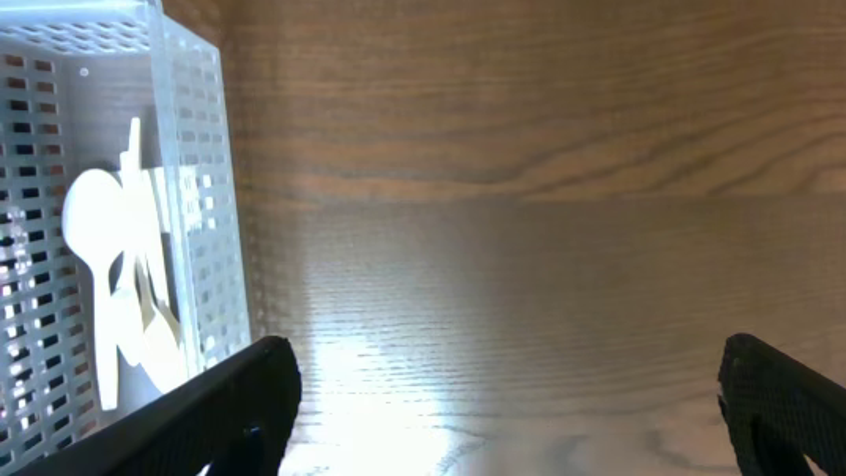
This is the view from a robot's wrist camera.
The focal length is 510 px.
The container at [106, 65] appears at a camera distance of 34.4 cm.
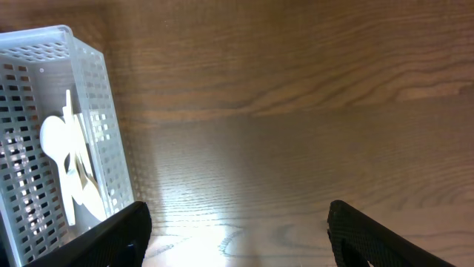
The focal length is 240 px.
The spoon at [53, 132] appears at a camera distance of 34.3 cm.
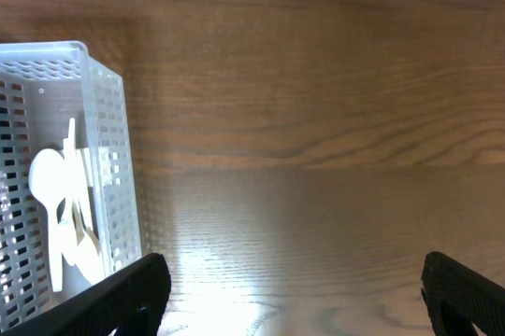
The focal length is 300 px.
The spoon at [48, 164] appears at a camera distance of 33.9 cm.
